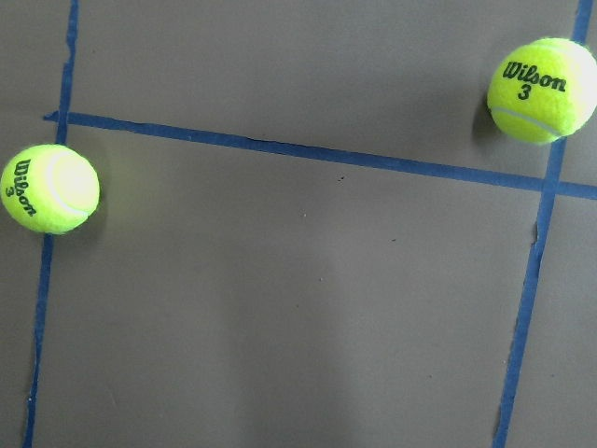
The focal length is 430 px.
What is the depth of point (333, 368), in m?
0.359
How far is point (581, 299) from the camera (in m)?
0.335
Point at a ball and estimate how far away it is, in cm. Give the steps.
Location: (48, 184)
Endpoints: (49, 145), (49, 232)
Span in pixels = 232 − 145 = 87 px
True span ≈ 6.6 cm
Distance = focal length × true span / span in pixels = 430 × 6.6 / 87 = 32.6 cm
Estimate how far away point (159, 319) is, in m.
0.373
